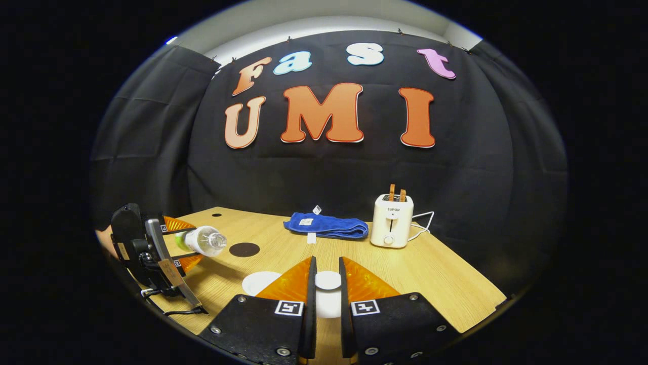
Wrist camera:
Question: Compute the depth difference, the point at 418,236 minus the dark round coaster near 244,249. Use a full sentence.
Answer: The point at 418,236 is farther from the camera than the dark round coaster near 244,249 by 8.0 cm.

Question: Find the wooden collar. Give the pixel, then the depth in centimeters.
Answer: I can't tell, because I don't see any wooden collar.

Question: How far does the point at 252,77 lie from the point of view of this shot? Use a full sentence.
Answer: The point at 252,77 sits 70.6 cm from the camera.

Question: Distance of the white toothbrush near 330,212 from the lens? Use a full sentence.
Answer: I can't tell, because I don't see any white toothbrush.

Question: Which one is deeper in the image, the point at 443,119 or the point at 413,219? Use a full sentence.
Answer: Comparing the point at 413,219 with the point at 443,119, the object at greater depth is the point at 413,219.

